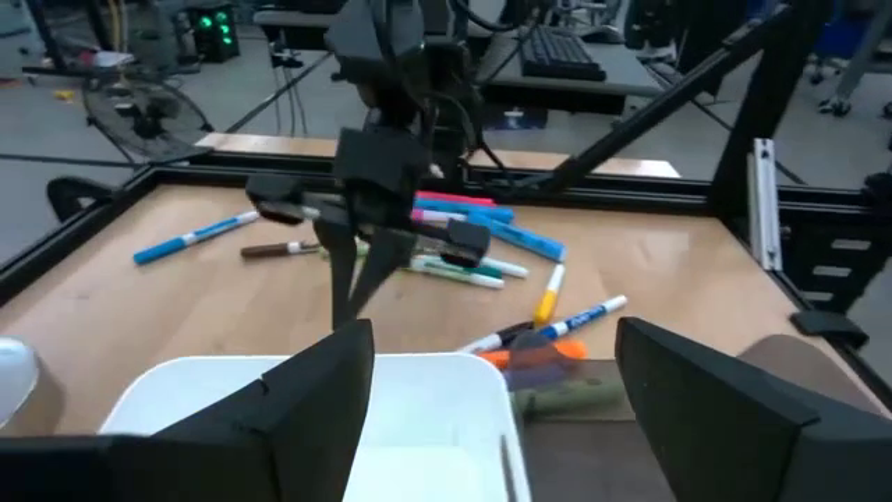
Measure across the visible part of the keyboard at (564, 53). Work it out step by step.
Real size ≈ 13.5 cm
Edge pixels: (520, 50), (588, 55)
Apparent size = sqrt((588 - 520)^2 + (55 - 50)^2) = 68 px
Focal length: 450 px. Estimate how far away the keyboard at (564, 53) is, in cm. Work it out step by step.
Distance from the camera = focal length * real size / apparent size = 450 * 13.5 / 68 = 89.3 cm
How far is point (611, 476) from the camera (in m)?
0.28
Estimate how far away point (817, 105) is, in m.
3.80
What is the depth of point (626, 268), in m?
0.47
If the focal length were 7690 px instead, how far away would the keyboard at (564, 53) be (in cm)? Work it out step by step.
Distance from the camera = focal length * real size / apparent size = 7690 * 13.5 / 68 = 1526.7 cm
